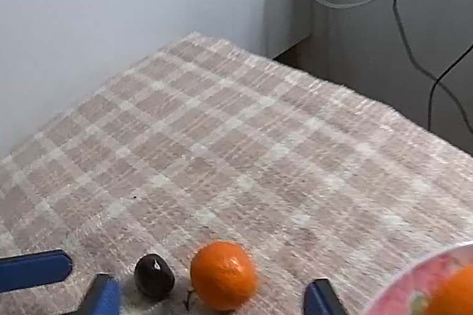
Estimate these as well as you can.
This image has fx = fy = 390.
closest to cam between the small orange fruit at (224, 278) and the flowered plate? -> the flowered plate
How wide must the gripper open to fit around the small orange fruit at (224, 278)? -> around 3.4 centimetres
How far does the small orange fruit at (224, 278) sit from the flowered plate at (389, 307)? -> around 8.4 centimetres
